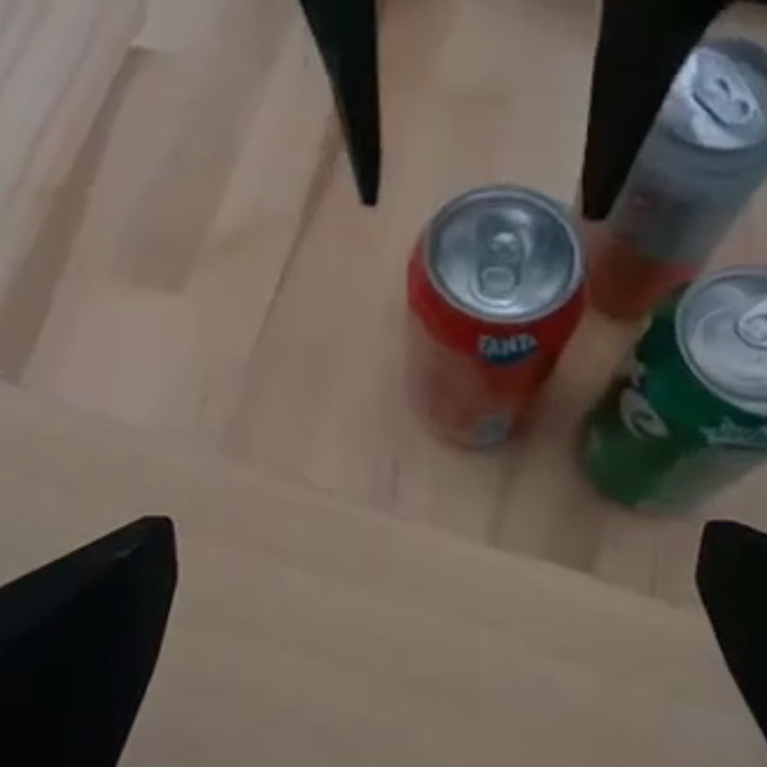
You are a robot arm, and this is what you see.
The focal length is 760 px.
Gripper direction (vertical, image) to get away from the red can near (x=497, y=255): down.
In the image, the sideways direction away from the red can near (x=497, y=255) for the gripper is left.
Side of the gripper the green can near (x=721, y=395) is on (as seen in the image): right
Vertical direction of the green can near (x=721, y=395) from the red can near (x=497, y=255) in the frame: down
